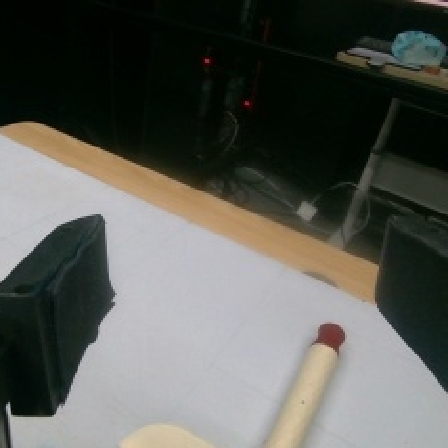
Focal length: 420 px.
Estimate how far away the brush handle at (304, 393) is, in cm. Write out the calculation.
True size ≈ 2.1 cm
Opposite edges: (291, 388), (320, 401)
Apparent size = √((320 - 291)² + (401 - 388)²) = 32 px
Distance = focal length · true size / apparent size = 420 · 2.1 / 32 = 27.6 cm
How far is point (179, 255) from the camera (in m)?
0.42
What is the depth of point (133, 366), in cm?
30.3
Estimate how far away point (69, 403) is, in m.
0.27
